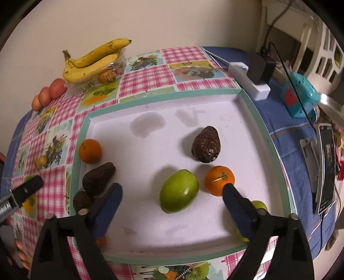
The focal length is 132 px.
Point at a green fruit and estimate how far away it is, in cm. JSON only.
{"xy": [178, 190], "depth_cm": 12.9}
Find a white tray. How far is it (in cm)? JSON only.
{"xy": [215, 107], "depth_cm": 21.5}
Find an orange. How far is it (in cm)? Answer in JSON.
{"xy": [218, 178], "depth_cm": 13.2}
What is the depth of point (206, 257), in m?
0.101
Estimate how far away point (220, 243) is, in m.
0.125
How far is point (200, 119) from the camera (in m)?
0.206
